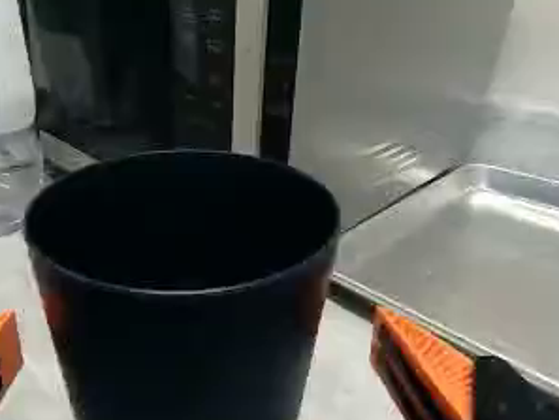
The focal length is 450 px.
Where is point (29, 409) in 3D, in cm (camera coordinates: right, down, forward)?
(-14.8, 11.9, 24.2)

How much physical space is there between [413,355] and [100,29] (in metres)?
0.334

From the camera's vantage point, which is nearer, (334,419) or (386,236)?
(334,419)

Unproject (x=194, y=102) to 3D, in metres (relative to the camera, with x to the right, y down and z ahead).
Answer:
(-0.057, -0.072, 0.299)

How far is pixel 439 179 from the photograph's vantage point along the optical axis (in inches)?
20.81

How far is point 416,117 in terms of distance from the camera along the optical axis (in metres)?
0.432

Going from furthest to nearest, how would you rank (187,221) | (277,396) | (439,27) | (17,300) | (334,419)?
(439,27) > (17,300) > (334,419) > (187,221) > (277,396)

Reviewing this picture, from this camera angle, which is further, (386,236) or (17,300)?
(386,236)

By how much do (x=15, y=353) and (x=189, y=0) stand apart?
0.726 ft

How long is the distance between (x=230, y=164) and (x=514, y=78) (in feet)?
1.715

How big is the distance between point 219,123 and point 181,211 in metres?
0.130

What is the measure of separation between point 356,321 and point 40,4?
0.411 metres

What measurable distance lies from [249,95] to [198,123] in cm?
5.5

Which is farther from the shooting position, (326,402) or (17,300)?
(17,300)

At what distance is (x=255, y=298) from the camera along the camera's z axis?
0.095 meters

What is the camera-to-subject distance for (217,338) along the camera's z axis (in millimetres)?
96

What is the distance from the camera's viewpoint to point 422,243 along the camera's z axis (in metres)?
0.447

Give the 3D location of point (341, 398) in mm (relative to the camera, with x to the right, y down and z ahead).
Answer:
(35, 113, 278)

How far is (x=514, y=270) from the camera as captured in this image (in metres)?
0.425

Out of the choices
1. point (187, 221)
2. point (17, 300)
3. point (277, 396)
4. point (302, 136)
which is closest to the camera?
point (277, 396)

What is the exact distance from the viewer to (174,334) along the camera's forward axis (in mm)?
93

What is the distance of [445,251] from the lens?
1.445ft

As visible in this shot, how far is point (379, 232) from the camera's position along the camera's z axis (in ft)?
1.420
